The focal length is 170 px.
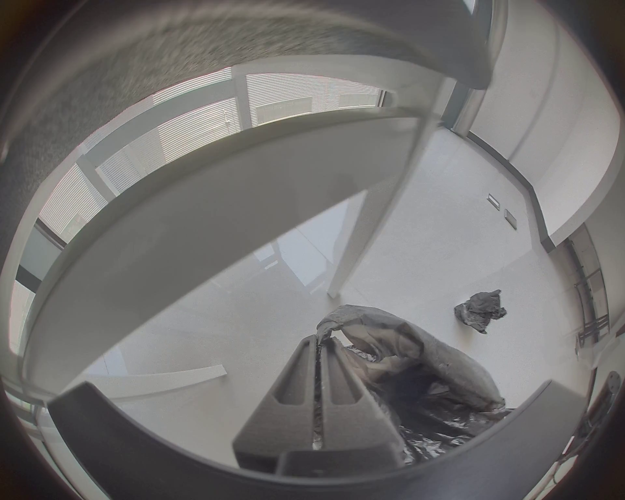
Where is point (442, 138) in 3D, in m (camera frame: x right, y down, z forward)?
(1.184, -1.030, 1.112)

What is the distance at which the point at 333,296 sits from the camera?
401 millimetres

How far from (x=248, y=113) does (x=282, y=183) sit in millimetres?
378

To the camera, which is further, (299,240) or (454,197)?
(454,197)

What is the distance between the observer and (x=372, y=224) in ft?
0.56

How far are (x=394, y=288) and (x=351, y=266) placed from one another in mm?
246

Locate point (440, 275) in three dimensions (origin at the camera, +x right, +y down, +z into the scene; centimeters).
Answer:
(40.8, 7.8, 45.4)

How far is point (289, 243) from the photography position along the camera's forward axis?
0.48 m

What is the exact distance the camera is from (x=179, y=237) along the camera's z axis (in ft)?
0.15

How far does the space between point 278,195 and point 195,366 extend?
18.20 inches

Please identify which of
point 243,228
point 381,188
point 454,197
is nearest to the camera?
point 243,228

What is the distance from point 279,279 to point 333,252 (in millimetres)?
168

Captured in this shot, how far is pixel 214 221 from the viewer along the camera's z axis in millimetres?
52

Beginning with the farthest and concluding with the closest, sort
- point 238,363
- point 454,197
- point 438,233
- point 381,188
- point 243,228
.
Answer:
point 454,197
point 438,233
point 238,363
point 381,188
point 243,228

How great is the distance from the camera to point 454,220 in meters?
0.58

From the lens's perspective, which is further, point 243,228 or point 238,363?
point 238,363

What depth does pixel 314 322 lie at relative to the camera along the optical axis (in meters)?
0.38

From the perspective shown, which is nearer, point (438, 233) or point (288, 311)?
point (288, 311)

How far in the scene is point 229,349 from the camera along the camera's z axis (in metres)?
0.33

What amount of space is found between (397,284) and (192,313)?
555 millimetres

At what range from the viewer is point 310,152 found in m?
0.06

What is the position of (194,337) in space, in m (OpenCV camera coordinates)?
(-0.289, 0.211, 0.333)

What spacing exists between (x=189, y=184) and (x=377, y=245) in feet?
1.70
